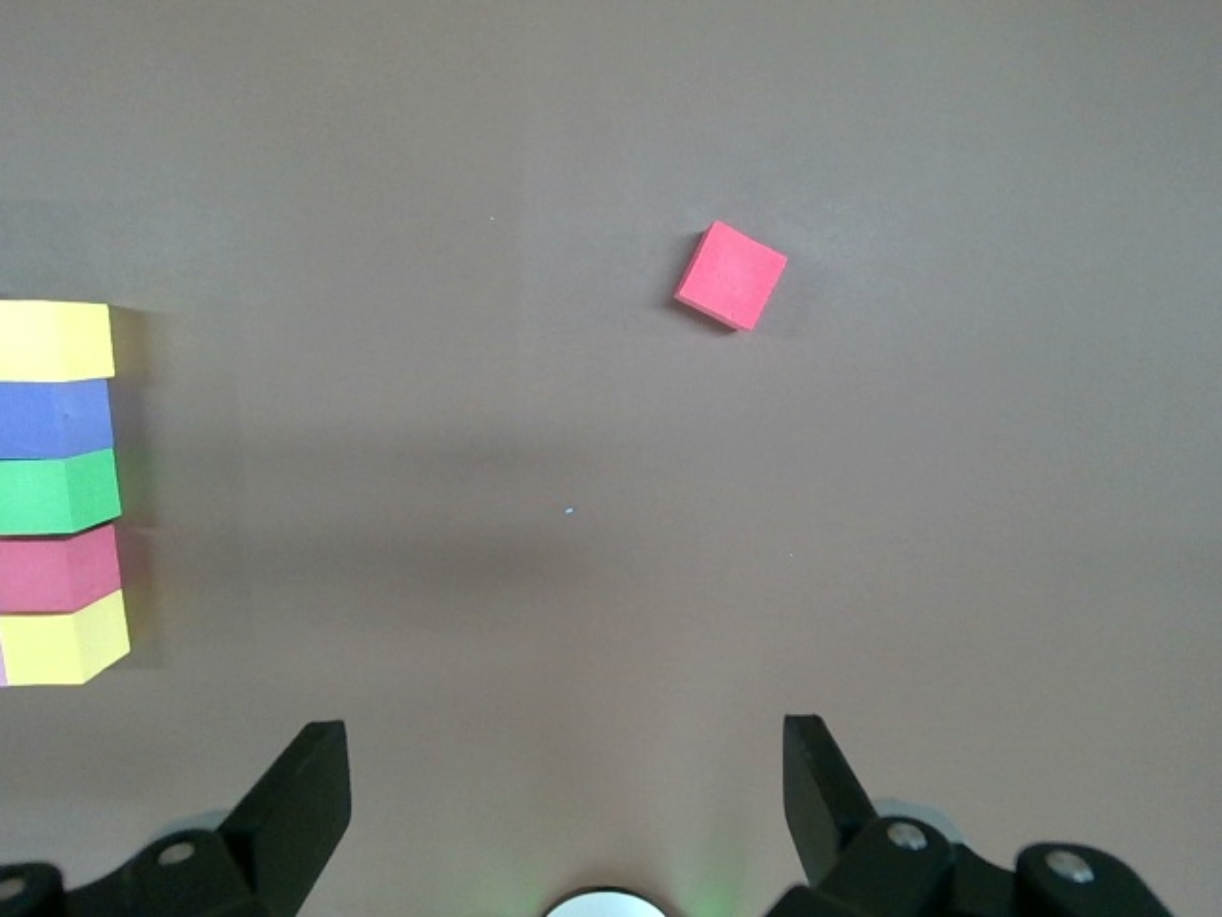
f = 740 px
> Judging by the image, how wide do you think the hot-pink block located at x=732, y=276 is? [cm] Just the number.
6.1
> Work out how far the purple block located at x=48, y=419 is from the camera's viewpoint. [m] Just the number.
0.561
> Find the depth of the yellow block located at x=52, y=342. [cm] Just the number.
55.1
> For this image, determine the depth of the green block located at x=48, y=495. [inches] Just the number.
22.4
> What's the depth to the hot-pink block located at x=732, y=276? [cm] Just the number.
54.6
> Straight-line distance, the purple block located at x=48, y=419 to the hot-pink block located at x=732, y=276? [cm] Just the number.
53.2
